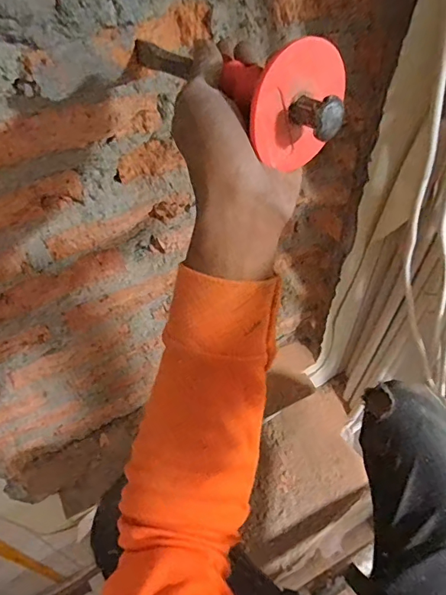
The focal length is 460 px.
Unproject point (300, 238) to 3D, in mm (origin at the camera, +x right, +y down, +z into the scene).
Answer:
(133, -102, 789)

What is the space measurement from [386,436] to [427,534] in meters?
0.132

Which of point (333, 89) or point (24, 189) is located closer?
point (333, 89)

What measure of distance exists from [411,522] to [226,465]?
376 millimetres

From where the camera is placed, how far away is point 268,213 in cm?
28.4

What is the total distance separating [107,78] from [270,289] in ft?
0.816

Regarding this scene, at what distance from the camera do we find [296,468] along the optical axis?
1.059 meters

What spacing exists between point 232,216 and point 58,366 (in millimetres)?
530

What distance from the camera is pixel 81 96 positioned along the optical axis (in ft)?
1.464

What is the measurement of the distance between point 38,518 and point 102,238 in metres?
0.649

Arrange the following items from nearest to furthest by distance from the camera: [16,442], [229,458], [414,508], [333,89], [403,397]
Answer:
[333,89] → [229,458] → [414,508] → [403,397] → [16,442]

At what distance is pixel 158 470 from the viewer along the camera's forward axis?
320mm

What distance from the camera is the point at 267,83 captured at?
0.261m

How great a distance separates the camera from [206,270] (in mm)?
285

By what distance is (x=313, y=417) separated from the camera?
1.106 meters

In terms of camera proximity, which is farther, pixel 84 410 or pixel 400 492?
pixel 84 410

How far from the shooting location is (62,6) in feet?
1.139

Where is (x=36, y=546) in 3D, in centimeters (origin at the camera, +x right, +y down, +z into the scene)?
(-39.7, 53.0, 97.4)

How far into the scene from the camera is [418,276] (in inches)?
29.62

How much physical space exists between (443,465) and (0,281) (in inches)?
23.75

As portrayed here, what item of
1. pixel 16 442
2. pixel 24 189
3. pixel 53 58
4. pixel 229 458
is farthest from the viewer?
pixel 16 442

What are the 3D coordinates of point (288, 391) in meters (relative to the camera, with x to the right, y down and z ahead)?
(0.134, 0.193, 0.939)

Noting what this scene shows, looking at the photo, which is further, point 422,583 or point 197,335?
point 422,583
